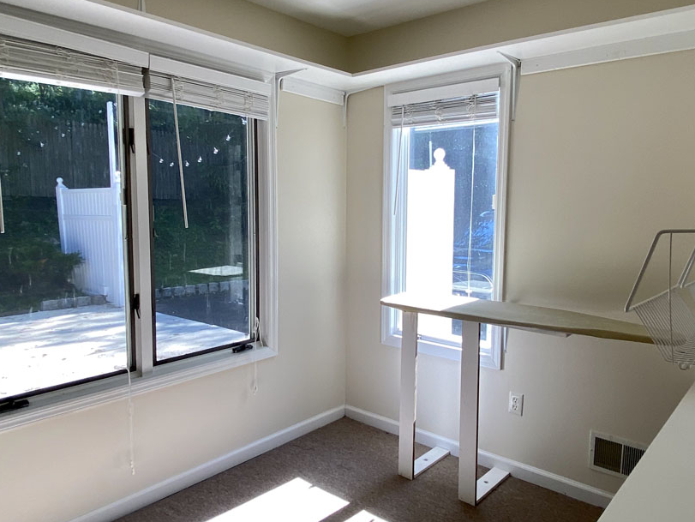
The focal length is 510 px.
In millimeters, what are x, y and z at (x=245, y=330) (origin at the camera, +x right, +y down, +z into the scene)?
(-601, 409, 3006)

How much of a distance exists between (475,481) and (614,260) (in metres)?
1.24

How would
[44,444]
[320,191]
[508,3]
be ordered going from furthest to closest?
1. [320,191]
2. [508,3]
3. [44,444]

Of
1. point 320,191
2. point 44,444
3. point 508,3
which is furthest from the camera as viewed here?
point 320,191

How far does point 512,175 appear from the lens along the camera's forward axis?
266 cm

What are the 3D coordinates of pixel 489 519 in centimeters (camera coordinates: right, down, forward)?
(67, 121, 237)

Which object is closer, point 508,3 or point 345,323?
point 508,3

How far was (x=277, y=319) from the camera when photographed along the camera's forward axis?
305cm

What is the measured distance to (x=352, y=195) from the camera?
11.1ft

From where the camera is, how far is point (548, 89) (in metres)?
2.50

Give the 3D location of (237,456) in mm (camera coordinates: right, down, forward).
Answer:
(-618, 1103, 2880)

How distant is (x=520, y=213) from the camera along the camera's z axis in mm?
2645

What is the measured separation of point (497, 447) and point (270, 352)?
1.40 meters

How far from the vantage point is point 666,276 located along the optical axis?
7.26ft

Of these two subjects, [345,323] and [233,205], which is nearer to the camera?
[233,205]

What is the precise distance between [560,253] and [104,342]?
88.5 inches

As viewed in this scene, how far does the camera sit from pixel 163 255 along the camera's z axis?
256cm

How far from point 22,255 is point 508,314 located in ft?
6.92

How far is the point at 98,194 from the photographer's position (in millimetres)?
2324

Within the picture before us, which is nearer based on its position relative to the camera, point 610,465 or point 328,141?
point 610,465

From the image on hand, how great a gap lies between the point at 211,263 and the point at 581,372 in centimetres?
200

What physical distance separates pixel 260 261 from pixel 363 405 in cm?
125

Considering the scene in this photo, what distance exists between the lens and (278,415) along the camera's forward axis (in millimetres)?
3117
